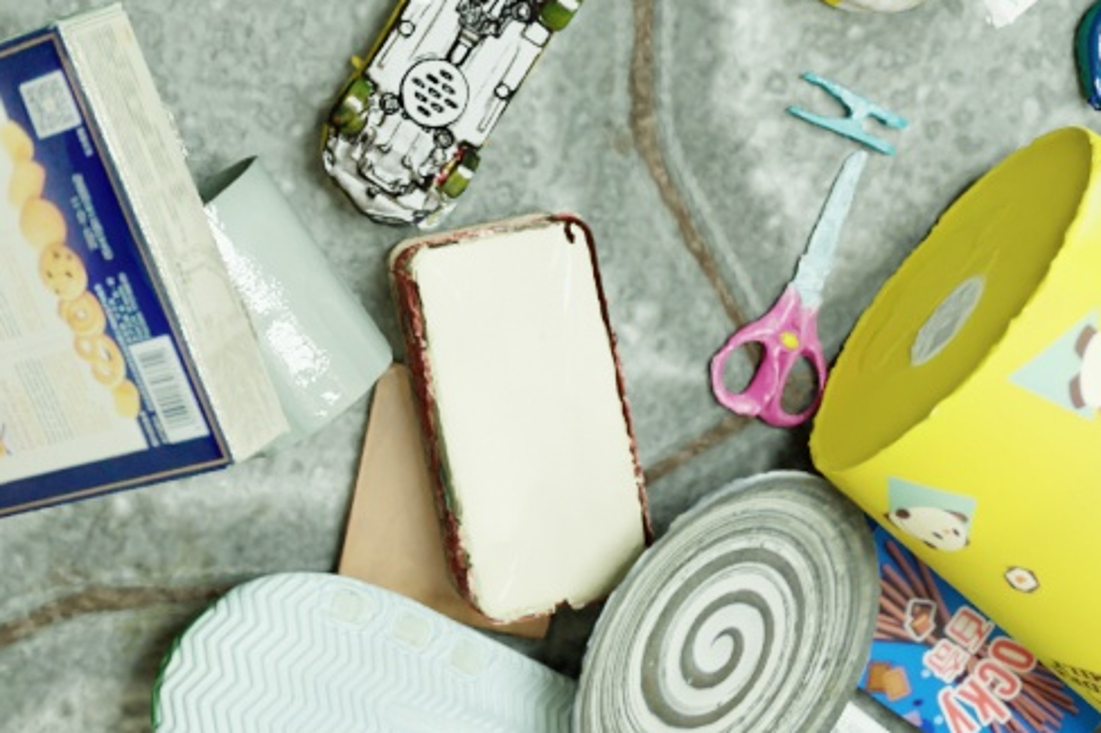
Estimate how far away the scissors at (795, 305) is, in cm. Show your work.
Edge pixels: (854, 152), (772, 427)
Actual size across the line of sight ≈ 13.2 cm
Size in the image = √((854 - 772)² + (427 - 152)²) = 287 px
Focal length ≈ 2070 px
Depth = focal length × actual size / size in the image = 2070 × 13.2 / 287 = 95.2 cm
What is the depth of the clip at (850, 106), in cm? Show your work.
Edge pixels: (800, 77), (906, 125)
Actual size across the line of sight ≈ 5.3 cm
Size in the image = √((906 - 800)² + (125 - 77)²) = 116 px
Depth = focal length × actual size / size in the image = 2070 × 5.3 / 116 = 94.6 cm
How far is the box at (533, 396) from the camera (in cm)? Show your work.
Edge pixels: (481, 224), (557, 611)
Actual size across the line of sight ≈ 17.0 cm
Size in the image = √((557 - 481)² + (611 - 224)²) = 394 px
Depth = focal length × actual size / size in the image = 2070 × 17.0 / 394 = 89.3 cm
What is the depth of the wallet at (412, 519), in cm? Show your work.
Edge pixels: (387, 369), (539, 637)
Actual size across the line of sight ≈ 14.0 cm
Size in the image = √((539 - 387)² + (637 - 369)²) = 308 px
Depth = focal length × actual size / size in the image = 2070 × 14.0 / 308 = 94.1 cm
